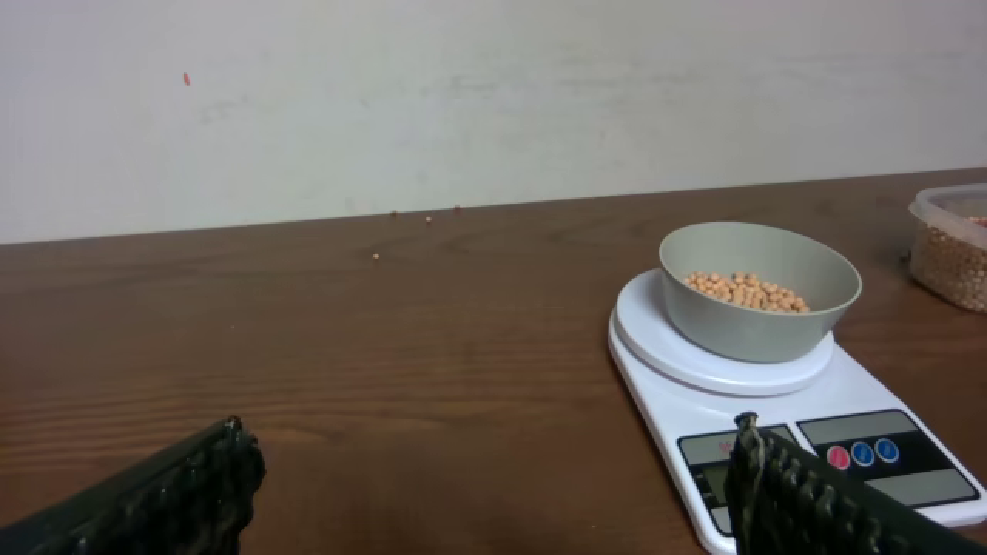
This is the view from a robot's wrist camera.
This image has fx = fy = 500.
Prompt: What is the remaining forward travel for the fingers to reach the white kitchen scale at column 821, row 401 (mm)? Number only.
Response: 166

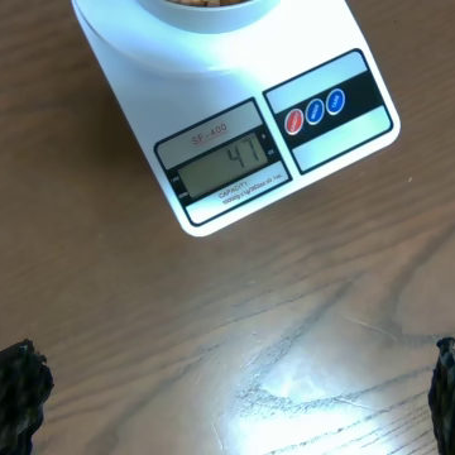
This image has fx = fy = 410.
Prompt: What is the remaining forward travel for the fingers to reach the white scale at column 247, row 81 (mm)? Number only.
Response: 188

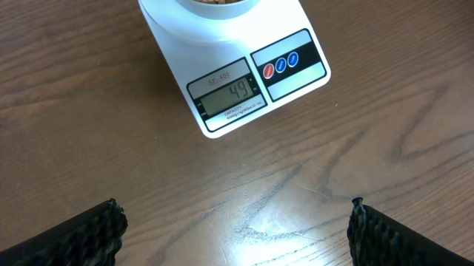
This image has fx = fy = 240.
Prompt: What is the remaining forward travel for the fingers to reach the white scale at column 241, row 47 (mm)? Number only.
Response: 188

